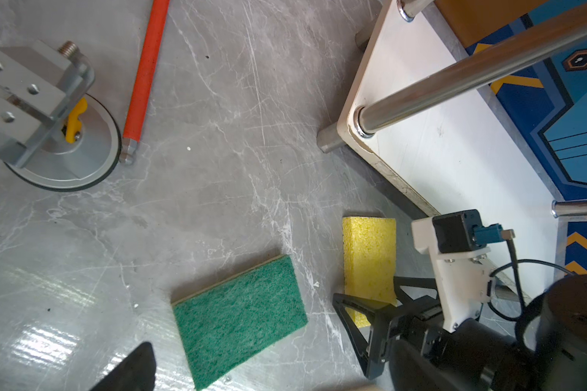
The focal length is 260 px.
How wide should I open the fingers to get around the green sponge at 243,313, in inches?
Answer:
roughly 2.7 inches
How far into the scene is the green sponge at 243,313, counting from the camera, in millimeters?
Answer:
roughly 225 millimeters
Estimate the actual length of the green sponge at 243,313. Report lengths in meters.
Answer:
roughly 0.110 meters
